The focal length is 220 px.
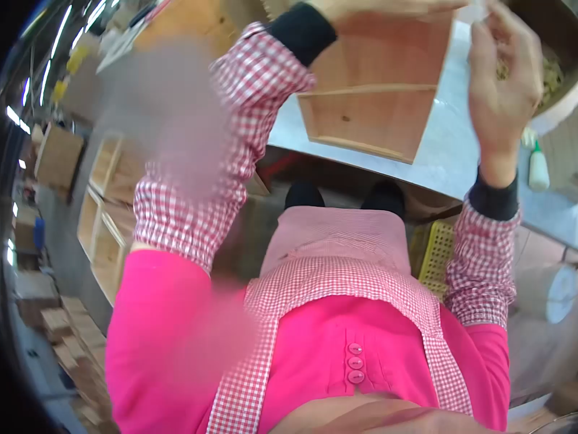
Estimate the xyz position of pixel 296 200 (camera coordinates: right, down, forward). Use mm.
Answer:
(27, -60, 796)

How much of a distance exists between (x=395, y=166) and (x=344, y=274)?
0.32 m

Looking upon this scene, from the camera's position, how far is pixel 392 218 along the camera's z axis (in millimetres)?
581

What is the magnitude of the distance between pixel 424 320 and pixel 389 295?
59 millimetres

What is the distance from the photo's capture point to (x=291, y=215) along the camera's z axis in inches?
25.94

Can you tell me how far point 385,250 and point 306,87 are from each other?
46.5 cm

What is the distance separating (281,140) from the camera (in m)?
0.53

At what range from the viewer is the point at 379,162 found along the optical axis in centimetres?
44.1

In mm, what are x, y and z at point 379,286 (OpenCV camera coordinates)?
(86, 69, 196)

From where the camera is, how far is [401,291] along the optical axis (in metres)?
0.20

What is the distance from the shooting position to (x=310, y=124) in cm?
42.2

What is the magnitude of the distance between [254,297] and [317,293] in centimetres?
6.8

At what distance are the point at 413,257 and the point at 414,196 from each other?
1.027 ft

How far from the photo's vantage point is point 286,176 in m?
1.29

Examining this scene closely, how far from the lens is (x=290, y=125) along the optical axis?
535mm

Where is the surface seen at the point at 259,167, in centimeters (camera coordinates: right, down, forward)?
(-15.3, -24.7, 110.2)

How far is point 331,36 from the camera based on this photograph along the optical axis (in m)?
0.14
